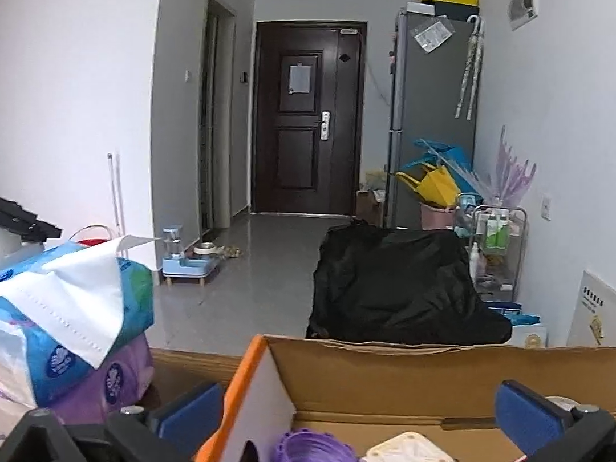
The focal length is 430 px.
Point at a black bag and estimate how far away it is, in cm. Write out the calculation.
Location: (392, 286)
Endpoints: (313, 277), (477, 293)
Apparent size = sqrt((477 - 313)**2 + (293 - 277)**2) = 165 px
True size ~ 50.8 cm
Depth = focal length * true size / apparent size = 430 * 50.8 / 165 = 132.4 cm
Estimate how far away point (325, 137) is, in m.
4.370
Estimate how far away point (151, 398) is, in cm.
31.3
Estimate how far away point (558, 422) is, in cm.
9.7
